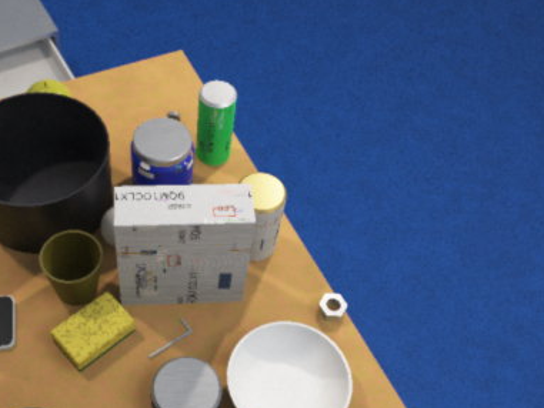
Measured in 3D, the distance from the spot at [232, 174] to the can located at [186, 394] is 37.1cm.
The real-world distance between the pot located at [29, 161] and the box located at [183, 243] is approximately 35.9cm.
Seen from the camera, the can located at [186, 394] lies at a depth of 86.1cm.
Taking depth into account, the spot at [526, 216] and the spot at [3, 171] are 176.3cm apart.
